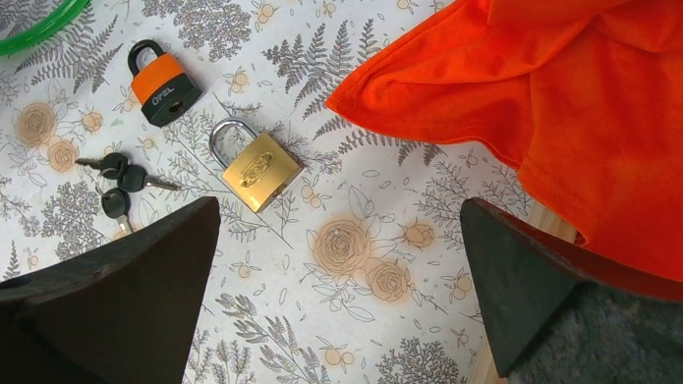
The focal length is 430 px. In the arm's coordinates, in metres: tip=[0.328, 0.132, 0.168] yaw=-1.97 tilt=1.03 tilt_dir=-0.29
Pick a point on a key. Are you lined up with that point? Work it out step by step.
Key: at (116, 198)
Where the gripper would land if lowered vertically: (382, 212)
Gap right in the picture ≈ -0.213 m
Gap up in the picture ≈ 0.011 m
Picture right, in the arm's axes = (cos(yaw), sin(yaw)) = (cos(-1.97), sin(-1.97)) = (-0.389, -0.921)
Picture up, in the arm's axes = (-sin(yaw), cos(yaw)) = (0.921, -0.389)
Move = gap right × picture right + gap up × picture up = -0.213 × (-0.389, -0.921) + 0.011 × (0.921, -0.389) = (0.093, 0.192) m
Target = tip + move = (0.328, 0.132) + (0.093, 0.192) = (0.421, 0.324) m
Distance to move = √(0.093² + 0.192²) = 0.213 m
Lined up (within 0.02 m)? 0.213 ≥ 0.02, so no
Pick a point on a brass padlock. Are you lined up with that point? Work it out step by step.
Brass padlock: at (263, 169)
Where the gripper would land if lowered vertically: (382, 212)
Gap right in the picture ≈ -0.085 m
Gap up in the picture ≈ 0.031 m
Picture right, in the arm's axes = (cos(yaw), sin(yaw)) = (cos(-1.97), sin(-1.97)) = (-0.389, -0.921)
Picture up, in the arm's axes = (-sin(yaw), cos(yaw)) = (0.921, -0.389)
Move = gap right × picture right + gap up × picture up = -0.085 × (-0.389, -0.921) + 0.031 × (0.921, -0.389) = (0.062, 0.066) m
Target = tip + move = (0.328, 0.132) + (0.062, 0.066) = (0.390, 0.198) m
Distance to move = √(0.062² + 0.066²) = 0.091 m
Lined up (within 0.02 m)? 0.091 ≥ 0.02, so no
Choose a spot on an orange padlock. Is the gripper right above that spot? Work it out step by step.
Orange padlock: at (165, 90)
Where the gripper would land if lowered vertically: (382, 212)
Gap right in the picture ≈ -0.162 m
Gap up in the picture ≈ 0.092 m
Picture right, in the arm's axes = (cos(yaw), sin(yaw)) = (cos(-1.97), sin(-1.97)) = (-0.389, -0.921)
Picture up, in the arm's axes = (-sin(yaw), cos(yaw)) = (0.921, -0.389)
Move = gap right × picture right + gap up × picture up = -0.162 × (-0.389, -0.921) + 0.092 × (0.921, -0.389) = (0.148, 0.113) m
Target = tip + move = (0.328, 0.132) + (0.148, 0.113) = (0.476, 0.245) m
Distance to move = √(0.148² + 0.113²) = 0.186 m
Lined up (within 0.02 m)? 0.186 ≥ 0.02, so no
